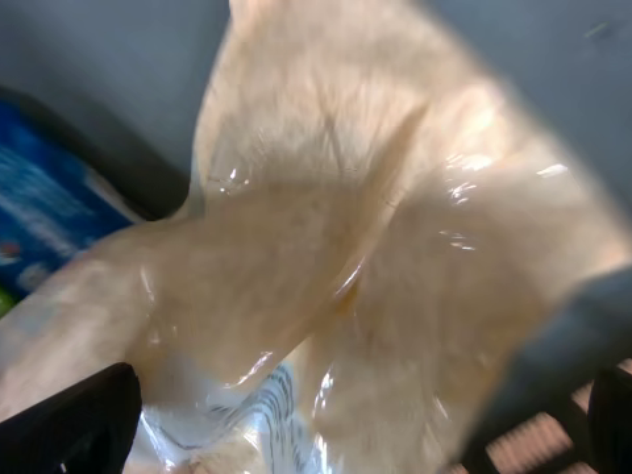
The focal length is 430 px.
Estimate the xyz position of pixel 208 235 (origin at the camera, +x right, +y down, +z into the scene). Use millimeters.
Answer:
(-32, -1, 132)

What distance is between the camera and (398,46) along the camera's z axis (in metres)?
0.134

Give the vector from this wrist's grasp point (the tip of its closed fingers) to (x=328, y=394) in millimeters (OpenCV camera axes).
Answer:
(-4, 18, 45)

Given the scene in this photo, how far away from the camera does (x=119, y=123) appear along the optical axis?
0.470 ft

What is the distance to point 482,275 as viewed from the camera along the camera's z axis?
0.472 feet

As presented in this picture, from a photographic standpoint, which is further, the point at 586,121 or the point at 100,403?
the point at 586,121

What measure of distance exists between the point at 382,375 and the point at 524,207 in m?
0.076

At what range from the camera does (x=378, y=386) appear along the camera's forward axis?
14.1cm

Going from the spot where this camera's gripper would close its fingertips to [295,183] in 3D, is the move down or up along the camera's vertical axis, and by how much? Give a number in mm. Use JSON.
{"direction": "up", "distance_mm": 51}

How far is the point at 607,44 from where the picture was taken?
131 millimetres

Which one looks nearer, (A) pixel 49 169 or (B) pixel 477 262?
(A) pixel 49 169

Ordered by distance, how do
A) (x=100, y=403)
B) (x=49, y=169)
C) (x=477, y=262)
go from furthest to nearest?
(x=477, y=262), (x=49, y=169), (x=100, y=403)

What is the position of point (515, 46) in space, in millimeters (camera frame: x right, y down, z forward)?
(65, -62, 133)

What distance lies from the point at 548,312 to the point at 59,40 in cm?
18.5

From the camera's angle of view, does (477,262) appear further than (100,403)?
Yes

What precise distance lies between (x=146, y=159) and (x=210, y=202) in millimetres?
27

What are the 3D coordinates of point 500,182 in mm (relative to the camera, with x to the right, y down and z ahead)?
(64, -19, 142)

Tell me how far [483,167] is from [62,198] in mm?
129

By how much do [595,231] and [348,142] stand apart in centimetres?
9.4

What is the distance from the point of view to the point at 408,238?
14.3cm

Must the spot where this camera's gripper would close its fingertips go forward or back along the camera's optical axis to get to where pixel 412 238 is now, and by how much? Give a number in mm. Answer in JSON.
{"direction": "forward", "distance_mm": 48}

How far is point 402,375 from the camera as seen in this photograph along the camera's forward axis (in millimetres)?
141

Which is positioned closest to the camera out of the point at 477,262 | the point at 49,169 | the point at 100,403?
the point at 100,403

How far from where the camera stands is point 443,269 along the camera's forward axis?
0.469 feet

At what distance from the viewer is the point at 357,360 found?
0.461ft

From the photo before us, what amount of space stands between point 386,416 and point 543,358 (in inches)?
2.49

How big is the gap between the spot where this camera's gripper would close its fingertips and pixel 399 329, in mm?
51
